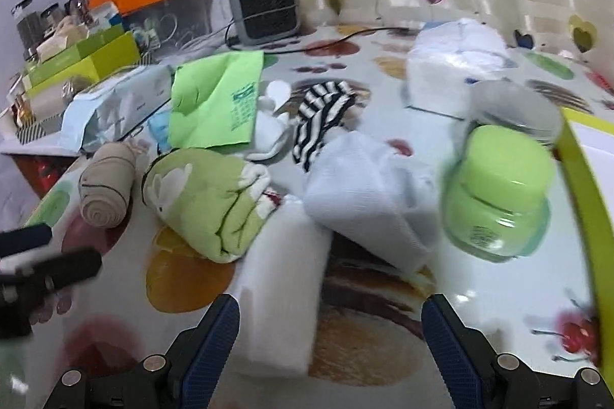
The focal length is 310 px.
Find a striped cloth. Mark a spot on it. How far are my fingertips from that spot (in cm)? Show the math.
Where the fingertips would meet: at (330, 305), depth ≈ 12.9 cm
Striped cloth: at (320, 113), depth ≈ 21.1 cm
Forward = object depth - fingertip depth = 21.1 - 12.9 = 8.2 cm
Right of the fingertips ≈ -0.6 cm
Down from the fingertips ≈ -11.1 cm
Total distance = √(forward² + right² + down²) = √(8.2² + (-0.6)² + (-11.1)²) = 13.8 cm
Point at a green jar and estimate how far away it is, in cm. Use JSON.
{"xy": [496, 189], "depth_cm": 12.8}
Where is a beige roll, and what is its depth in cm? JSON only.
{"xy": [107, 194], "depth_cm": 19.0}
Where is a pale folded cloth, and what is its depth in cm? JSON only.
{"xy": [370, 198], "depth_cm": 14.3}
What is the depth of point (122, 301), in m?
0.165
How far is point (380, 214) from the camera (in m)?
0.140
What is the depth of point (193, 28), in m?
0.589
